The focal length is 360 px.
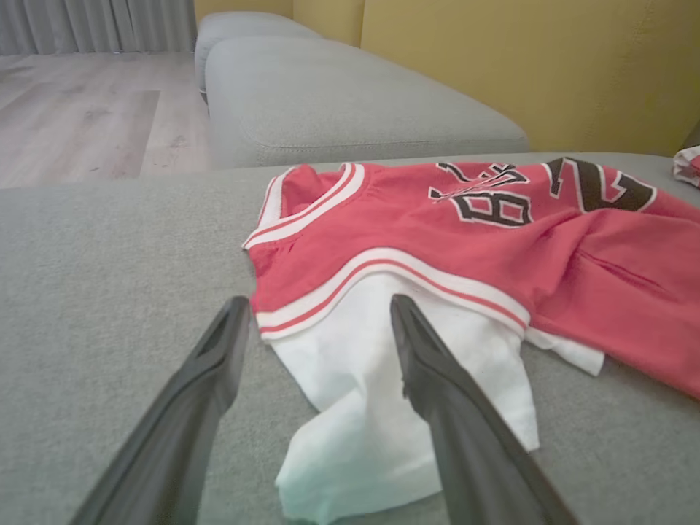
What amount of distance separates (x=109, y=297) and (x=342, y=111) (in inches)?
20.33

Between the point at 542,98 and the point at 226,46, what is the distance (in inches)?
37.37

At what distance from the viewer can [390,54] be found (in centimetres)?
124.6

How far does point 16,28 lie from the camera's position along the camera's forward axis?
2469mm

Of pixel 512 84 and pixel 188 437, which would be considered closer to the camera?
pixel 188 437

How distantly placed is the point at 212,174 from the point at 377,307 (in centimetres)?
26.7

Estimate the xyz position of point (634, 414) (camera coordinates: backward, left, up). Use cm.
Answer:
(-17.2, -13.5, -7.2)

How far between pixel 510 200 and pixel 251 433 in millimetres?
203

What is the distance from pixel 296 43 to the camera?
1.100 metres

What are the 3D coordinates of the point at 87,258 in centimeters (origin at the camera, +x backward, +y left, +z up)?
(-21.2, 16.8, 0.3)

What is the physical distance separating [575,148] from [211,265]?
72.3 centimetres

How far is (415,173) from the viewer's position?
27.5 centimetres

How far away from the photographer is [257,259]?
211mm

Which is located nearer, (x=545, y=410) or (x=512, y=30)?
(x=545, y=410)

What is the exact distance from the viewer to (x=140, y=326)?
17.4 centimetres

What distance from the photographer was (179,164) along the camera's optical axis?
1.210 metres

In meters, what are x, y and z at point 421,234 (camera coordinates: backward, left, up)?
(-0.200, -0.039, 0.015)

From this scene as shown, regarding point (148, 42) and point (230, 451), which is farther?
point (148, 42)

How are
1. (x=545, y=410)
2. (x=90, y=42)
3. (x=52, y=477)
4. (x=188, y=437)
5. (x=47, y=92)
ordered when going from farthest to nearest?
(x=90, y=42) > (x=47, y=92) > (x=545, y=410) > (x=52, y=477) > (x=188, y=437)

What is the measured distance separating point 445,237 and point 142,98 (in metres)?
2.145

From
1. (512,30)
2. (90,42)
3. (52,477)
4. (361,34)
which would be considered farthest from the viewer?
(90,42)

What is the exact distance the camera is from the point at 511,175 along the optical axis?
0.251 metres

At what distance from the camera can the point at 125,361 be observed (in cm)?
15.7
